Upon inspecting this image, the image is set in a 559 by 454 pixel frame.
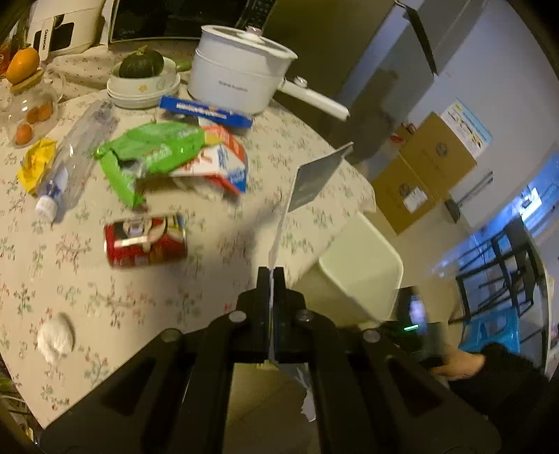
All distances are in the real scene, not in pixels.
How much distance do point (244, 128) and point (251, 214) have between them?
0.747 ft

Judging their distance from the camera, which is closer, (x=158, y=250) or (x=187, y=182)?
(x=158, y=250)

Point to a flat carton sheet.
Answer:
[316,182]

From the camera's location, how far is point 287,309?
0.289 feet

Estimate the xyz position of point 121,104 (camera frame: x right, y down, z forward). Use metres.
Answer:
(-0.303, -0.235, 0.312)

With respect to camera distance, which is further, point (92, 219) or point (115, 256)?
point (92, 219)

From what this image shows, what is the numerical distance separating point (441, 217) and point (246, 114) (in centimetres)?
213.3

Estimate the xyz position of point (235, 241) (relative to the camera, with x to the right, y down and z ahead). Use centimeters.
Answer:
(-4.5, 2.7, 27.4)

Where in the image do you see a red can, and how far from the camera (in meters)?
[145,240], 0.179 meters

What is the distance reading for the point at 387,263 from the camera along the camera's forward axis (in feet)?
1.672

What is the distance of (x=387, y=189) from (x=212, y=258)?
1060mm

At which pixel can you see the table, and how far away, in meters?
[140,300], 0.185 meters

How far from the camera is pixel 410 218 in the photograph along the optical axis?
0.953 meters

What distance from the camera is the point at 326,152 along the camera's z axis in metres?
0.516

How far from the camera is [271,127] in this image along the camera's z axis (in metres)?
0.476

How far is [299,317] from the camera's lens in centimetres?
8.0

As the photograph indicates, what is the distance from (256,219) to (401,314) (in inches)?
9.35

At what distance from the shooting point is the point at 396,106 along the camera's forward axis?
806mm

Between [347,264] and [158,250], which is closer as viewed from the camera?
[158,250]

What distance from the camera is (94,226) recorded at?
0.200 m
